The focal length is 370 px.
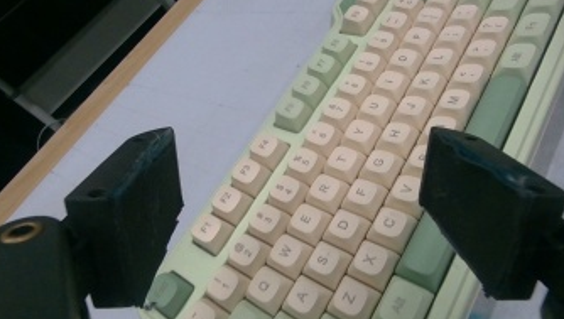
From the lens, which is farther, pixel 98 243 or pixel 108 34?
pixel 108 34

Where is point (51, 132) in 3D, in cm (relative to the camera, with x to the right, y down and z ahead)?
(-94.7, -11.0, 150.3)

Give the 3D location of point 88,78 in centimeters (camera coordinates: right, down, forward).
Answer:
(-82.5, -34.4, 157.2)

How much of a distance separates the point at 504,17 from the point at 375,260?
158 millimetres

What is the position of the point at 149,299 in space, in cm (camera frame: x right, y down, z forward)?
(-6.6, 7.0, 17.9)

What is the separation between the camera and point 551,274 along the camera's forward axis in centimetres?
7.2

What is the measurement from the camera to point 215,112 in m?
0.314

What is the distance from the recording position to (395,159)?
18.2 cm

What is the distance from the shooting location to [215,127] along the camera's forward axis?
30.2 cm

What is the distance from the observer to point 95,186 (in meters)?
0.076

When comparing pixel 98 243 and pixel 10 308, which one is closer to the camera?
pixel 10 308

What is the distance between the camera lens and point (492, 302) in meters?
0.155

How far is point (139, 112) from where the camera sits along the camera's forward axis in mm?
362

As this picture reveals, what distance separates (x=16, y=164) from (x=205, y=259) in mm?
1644

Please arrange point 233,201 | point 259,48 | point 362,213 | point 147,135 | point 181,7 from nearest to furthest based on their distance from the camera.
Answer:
point 147,135
point 362,213
point 233,201
point 259,48
point 181,7

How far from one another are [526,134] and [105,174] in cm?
18.0

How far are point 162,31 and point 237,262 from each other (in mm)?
412

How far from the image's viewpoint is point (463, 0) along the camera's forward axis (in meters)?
0.229

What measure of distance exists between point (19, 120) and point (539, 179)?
1739mm

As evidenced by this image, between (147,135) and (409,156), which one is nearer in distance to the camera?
(147,135)

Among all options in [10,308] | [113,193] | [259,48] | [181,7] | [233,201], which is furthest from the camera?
[181,7]

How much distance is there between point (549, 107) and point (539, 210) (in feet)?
0.457

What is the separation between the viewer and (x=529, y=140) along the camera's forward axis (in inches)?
6.75
